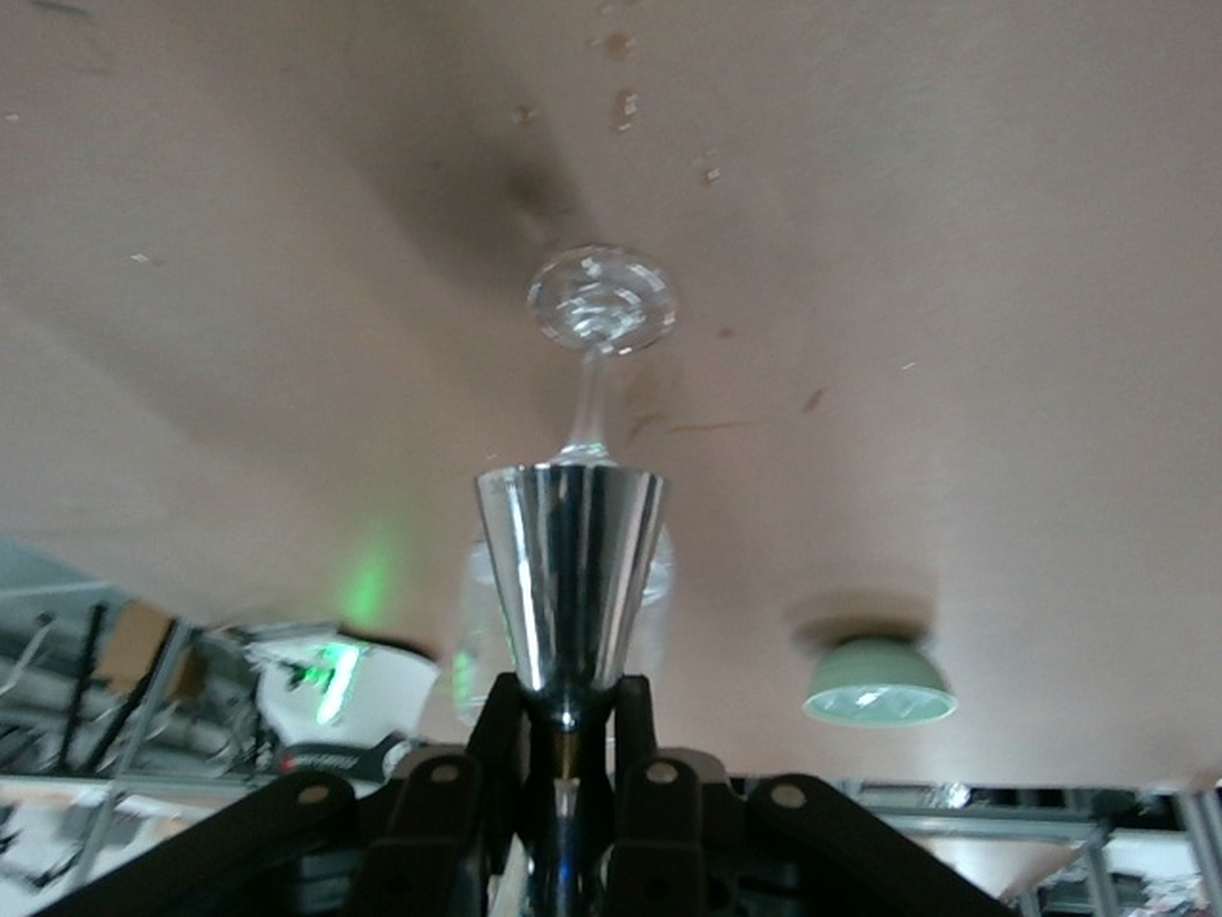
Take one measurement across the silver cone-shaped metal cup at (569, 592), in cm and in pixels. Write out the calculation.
Actual size ≈ 5.0 cm
Endpoints: (569, 465), (569, 730)
Size in pixels = 730 - 465 = 265 px
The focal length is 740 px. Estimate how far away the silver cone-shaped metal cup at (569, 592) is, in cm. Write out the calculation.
Distance = focal length · actual size / size in pixels = 740 · 5.0 / 265 = 14.0 cm
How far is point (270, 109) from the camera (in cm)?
27.9
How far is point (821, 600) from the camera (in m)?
0.63
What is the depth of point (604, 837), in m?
0.14
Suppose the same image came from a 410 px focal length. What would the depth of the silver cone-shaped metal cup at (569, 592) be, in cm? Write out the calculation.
Distance = focal length · actual size / size in pixels = 410 · 5.0 / 265 = 7.7 cm
